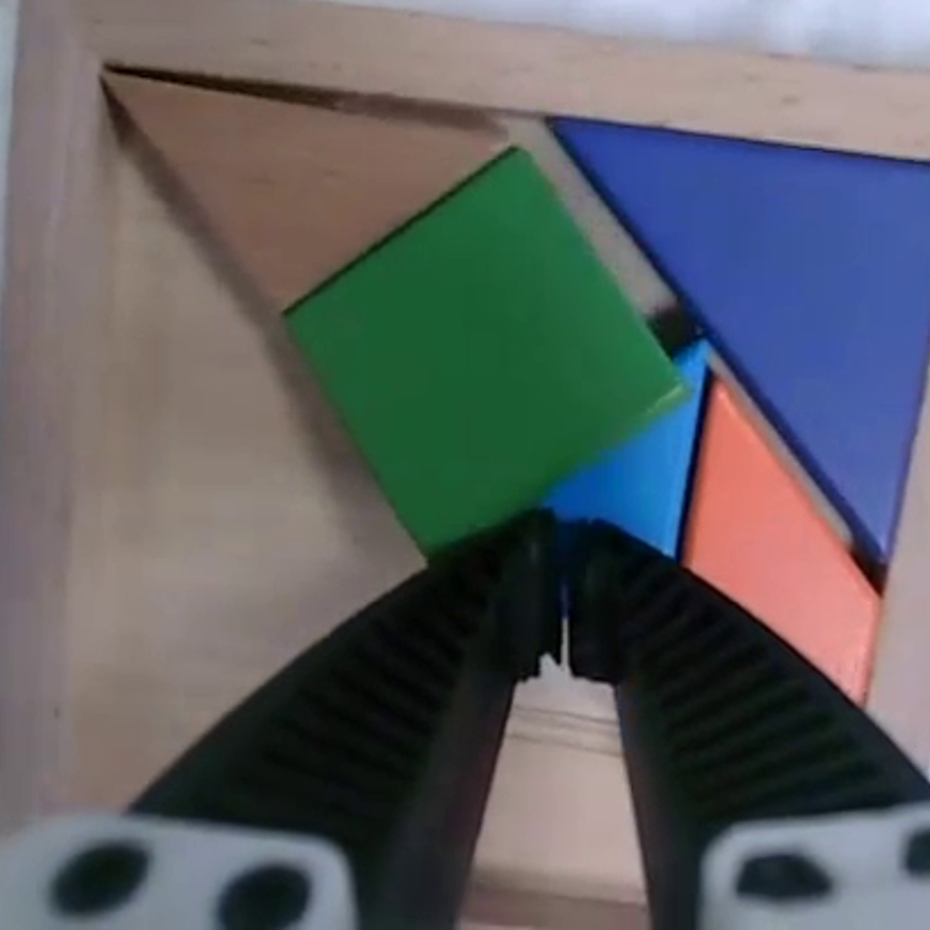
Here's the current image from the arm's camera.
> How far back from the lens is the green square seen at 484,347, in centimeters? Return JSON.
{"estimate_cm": 11.7}
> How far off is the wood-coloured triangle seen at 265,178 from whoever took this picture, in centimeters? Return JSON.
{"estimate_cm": 11.7}
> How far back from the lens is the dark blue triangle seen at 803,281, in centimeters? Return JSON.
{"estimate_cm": 11.7}
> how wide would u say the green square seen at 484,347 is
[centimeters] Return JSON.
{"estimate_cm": 3.5}
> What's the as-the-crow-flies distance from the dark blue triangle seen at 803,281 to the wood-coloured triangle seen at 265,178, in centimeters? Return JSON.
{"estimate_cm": 6.2}
